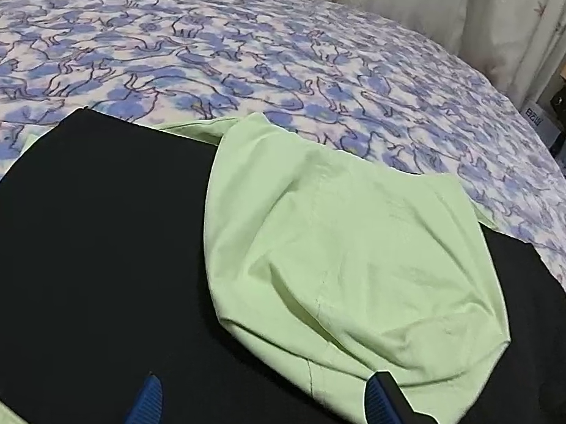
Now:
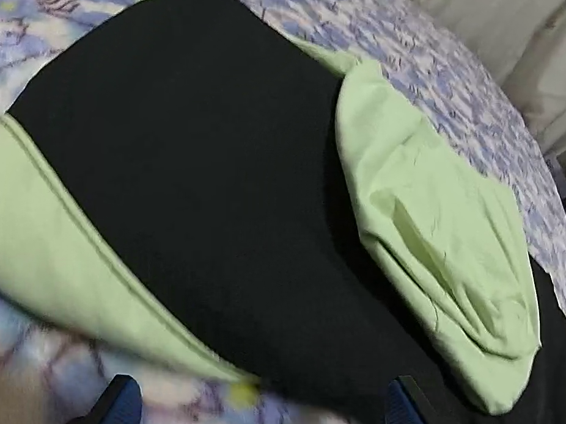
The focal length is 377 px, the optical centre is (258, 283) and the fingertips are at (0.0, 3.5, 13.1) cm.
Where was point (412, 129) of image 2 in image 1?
[294, 174]
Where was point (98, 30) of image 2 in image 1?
out of view
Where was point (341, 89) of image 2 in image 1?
[214, 164]
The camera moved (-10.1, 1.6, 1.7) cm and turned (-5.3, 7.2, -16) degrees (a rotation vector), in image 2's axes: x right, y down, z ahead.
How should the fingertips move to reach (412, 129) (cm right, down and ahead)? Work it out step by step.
In image 1: (294, 174)
Lens distortion: too large to triangulate
Estimated depth ≈ 26.6 cm
Right of the camera ≈ 12.4 cm
Down from the camera ≈ -12.4 cm
Offset = (right, down, depth) - fingertips = (12.4, -12.4, 26.6) - (0.0, 3.5, 13.1) = (12.4, -15.9, 13.5) cm
Would the fingertips close on that exact spot? no
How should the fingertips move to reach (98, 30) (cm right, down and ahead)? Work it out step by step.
In image 1: out of view, so can't triangulate
Estimated depth ≈ 14.5 cm
Right of the camera ≈ -8.0 cm
Down from the camera ≈ -12.7 cm
Offset = (right, down, depth) - fingertips = (-8.0, -12.7, 14.5) - (0.0, 3.5, 13.1) = (-8.0, -16.2, 1.4) cm
Would the fingertips close on that exact spot? no
